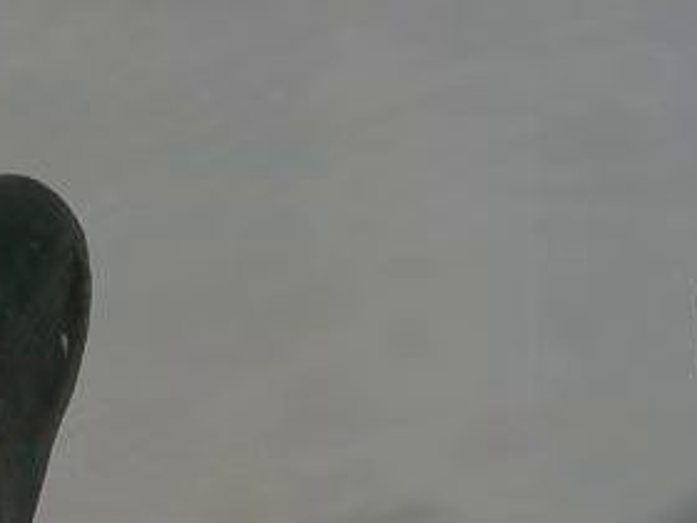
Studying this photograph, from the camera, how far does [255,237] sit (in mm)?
179

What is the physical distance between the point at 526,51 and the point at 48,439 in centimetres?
10.1

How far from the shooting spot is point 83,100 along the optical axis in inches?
6.31

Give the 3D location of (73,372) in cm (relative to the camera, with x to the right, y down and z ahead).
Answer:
(-2.7, 1.1, 9.9)

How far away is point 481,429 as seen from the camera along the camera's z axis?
0.695 feet

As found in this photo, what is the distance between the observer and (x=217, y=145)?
0.168m

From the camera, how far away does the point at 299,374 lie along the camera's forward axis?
0.199 metres

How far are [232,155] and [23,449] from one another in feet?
0.301

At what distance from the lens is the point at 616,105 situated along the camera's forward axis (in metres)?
0.167

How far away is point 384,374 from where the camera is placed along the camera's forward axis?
201mm

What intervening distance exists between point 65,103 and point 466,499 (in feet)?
0.405

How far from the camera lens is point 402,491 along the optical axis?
0.223m

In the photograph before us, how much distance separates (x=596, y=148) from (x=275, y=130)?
0.179 feet

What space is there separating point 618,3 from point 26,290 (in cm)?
10.9

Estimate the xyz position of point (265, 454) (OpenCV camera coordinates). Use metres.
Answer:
(-0.017, 0.040, 0.212)

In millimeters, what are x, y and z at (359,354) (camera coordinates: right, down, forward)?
(2, 18, 197)

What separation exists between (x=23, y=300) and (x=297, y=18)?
8.6cm

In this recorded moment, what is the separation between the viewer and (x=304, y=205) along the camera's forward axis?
17.6 centimetres
